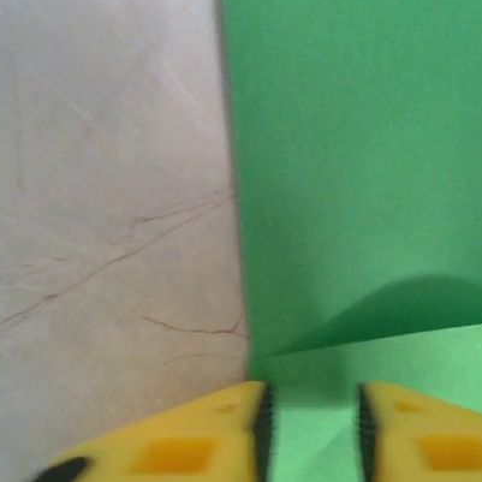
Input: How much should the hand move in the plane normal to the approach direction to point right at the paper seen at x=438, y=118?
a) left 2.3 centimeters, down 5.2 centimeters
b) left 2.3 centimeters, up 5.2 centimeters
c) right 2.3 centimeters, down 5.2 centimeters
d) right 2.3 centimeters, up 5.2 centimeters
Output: d)
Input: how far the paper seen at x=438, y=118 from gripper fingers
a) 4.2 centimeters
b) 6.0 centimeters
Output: b)
